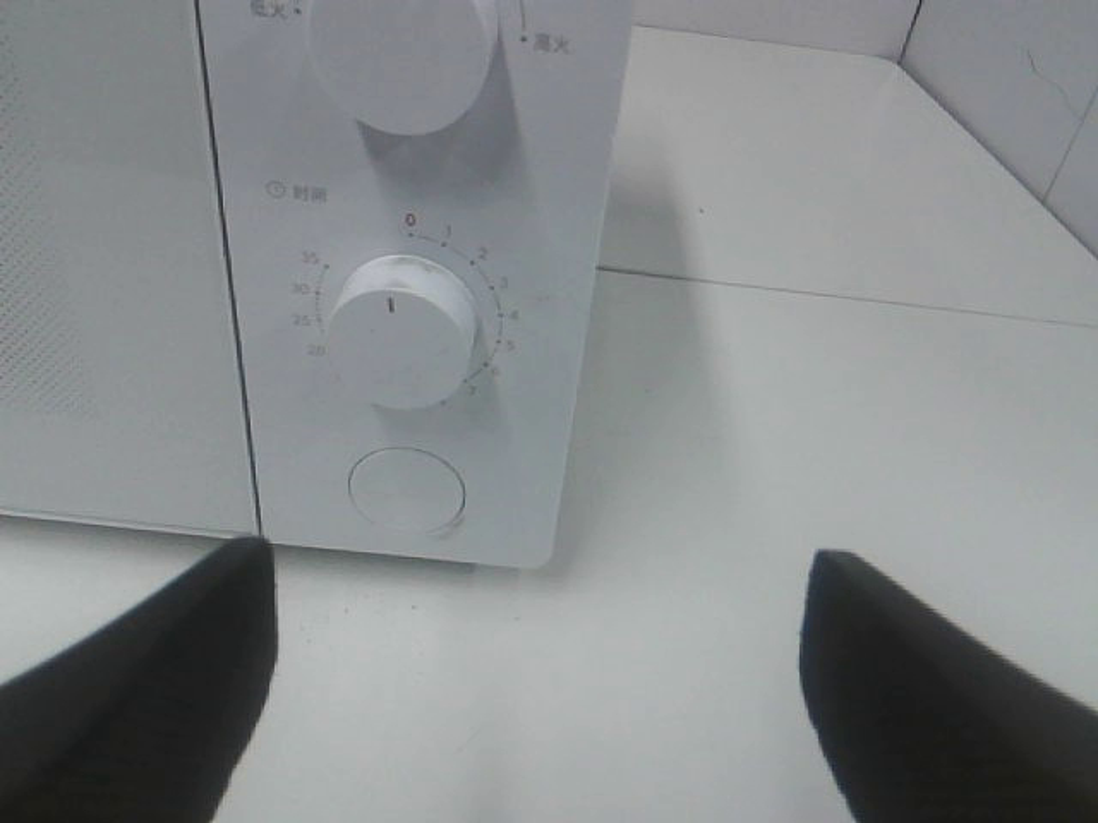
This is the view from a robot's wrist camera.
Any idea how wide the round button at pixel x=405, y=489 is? 1.3 in.
